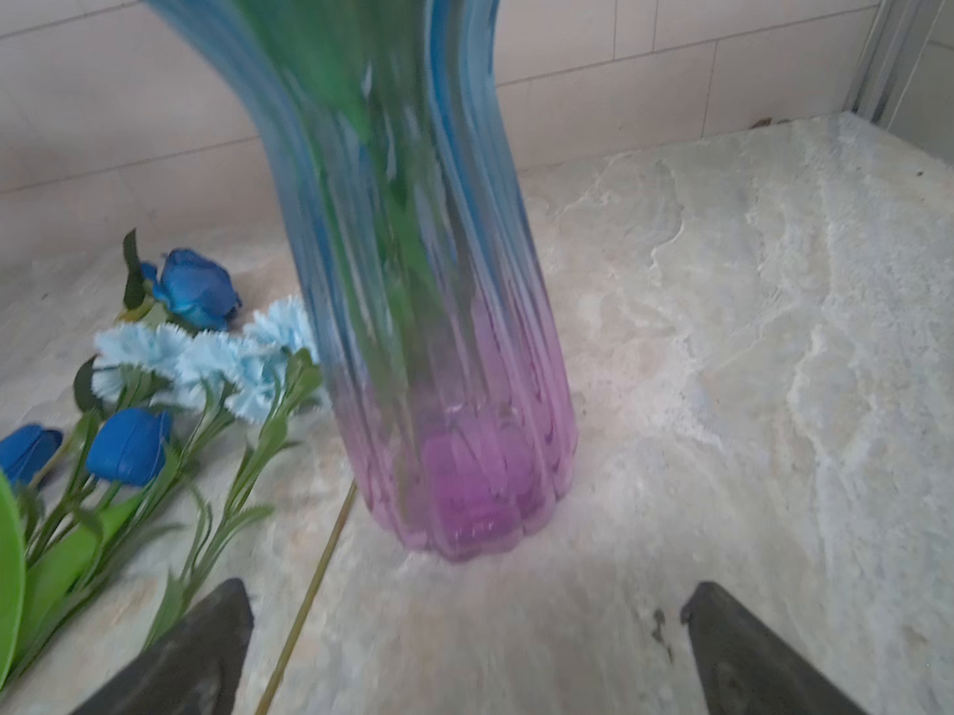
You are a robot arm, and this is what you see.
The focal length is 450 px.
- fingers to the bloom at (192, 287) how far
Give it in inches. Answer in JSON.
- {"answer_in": 13.0}
